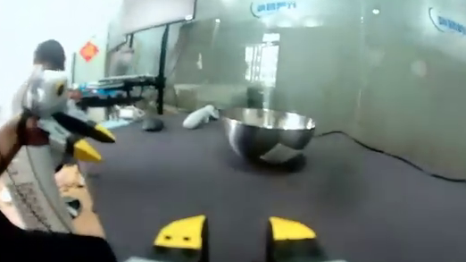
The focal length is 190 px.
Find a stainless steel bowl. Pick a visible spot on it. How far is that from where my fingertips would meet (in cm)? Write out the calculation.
Where the fingertips would meet: pixel (252, 209), depth ~ 12.8 cm
Stainless steel bowl: pixel (274, 137), depth ~ 29.0 cm
Ahead = object depth - fingertip depth = 29.0 - 12.8 = 16.2 cm
Right of the fingertips ~ 4.8 cm
Down from the fingertips ~ -4.8 cm
Total distance = sqrt(ahead**2 + right**2 + down**2) = sqrt(16.2**2 + 4.8**2 + (-4.8)**2) = 17.6 cm
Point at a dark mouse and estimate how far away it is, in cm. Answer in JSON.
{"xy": [151, 123], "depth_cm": 52.2}
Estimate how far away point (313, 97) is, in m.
0.70
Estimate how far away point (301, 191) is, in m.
0.28
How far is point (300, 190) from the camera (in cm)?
28.2
